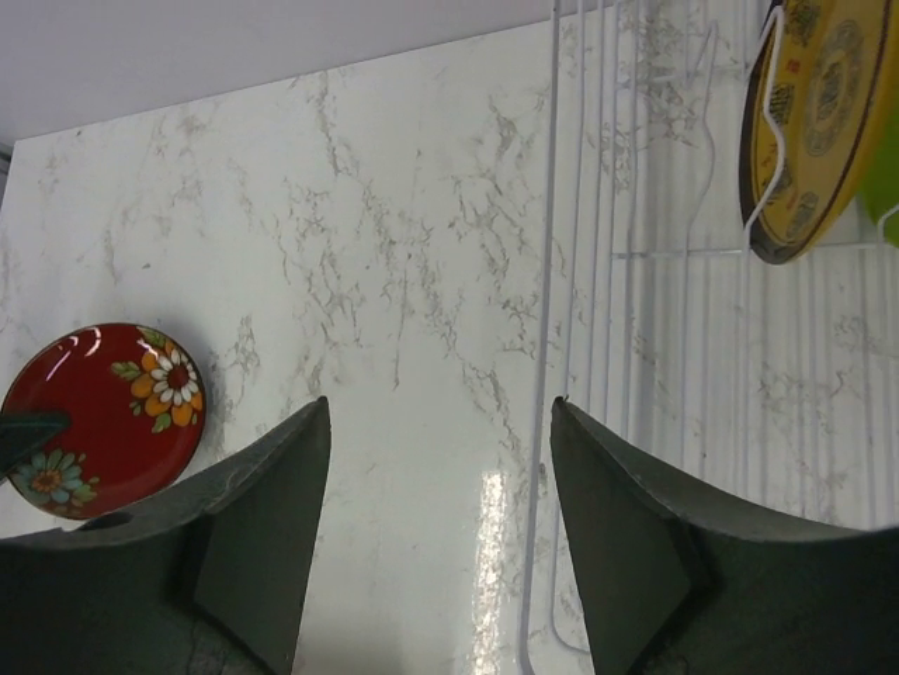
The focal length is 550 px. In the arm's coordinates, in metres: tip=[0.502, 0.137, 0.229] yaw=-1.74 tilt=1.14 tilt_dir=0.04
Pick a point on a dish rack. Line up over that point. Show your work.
Dish rack: pixel (747, 371)
Where the gripper would land: (585, 445)
Gap right in the image ≈ 0.093 m
Gap up in the image ≈ 0.037 m
Image right, in the arm's axes = (cos(yaw), sin(yaw)) = (cos(-1.74), sin(-1.74)) = (-0.168, -0.986)
Image up, in the arm's axes = (-sin(yaw), cos(yaw)) = (0.986, -0.168)
Move = gap right * image right + gap up * image up = 0.093 * (-0.168, -0.986) + 0.037 * (0.986, -0.168) = (0.021, -0.098) m
New position = tip + move = (0.502, 0.137) + (0.021, -0.098) = (0.523, 0.039) m
Distance to move = sqrt(0.021^2 + (-0.098)^2) = 0.100 m
Lined up to begin with (within 0.02 m)? 0.100 >= 0.02, so no
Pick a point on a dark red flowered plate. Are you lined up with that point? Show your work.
Dark red flowered plate: pixel (127, 383)
Where the gripper would land: (585, 445)
Gap right in the image ≈ -0.370 m
Gap up in the image ≈ 0.059 m
Image right, in the arm's axes = (cos(yaw), sin(yaw)) = (cos(-1.74), sin(-1.74)) = (-0.168, -0.986)
Image up, in the arm's axes = (-sin(yaw), cos(yaw)) = (0.986, -0.168)
Move = gap right * image right + gap up * image up = -0.370 * (-0.168, -0.986) + 0.059 * (0.986, -0.168) = (0.120, 0.355) m
New position = tip + move = (0.502, 0.137) + (0.120, 0.355) = (0.622, 0.492) m
Distance to move = sqrt(0.120^2 + 0.355^2) = 0.375 m
Lined up (within 0.02 m)? 0.375 >= 0.02, so no
